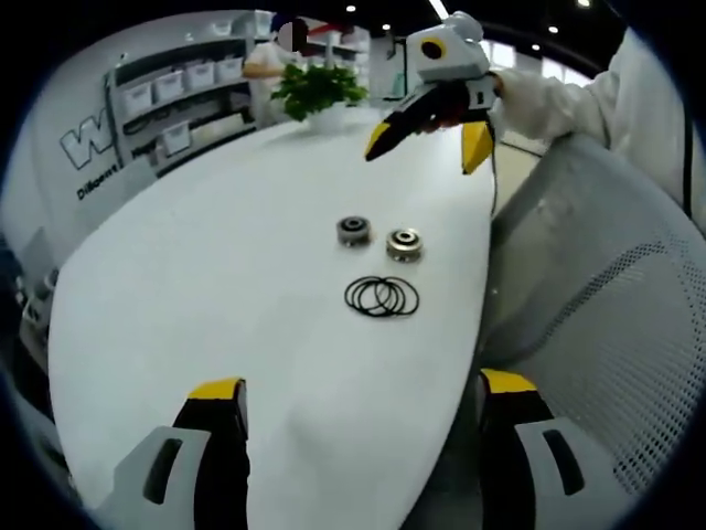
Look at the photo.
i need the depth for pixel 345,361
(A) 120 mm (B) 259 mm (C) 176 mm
C
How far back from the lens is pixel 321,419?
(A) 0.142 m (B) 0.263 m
A
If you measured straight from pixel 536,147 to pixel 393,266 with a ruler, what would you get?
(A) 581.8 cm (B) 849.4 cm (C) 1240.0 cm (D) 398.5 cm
A
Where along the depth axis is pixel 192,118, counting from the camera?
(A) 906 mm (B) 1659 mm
B
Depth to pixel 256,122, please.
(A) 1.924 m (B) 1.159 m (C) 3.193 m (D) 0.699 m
A
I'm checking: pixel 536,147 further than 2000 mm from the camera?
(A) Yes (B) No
A
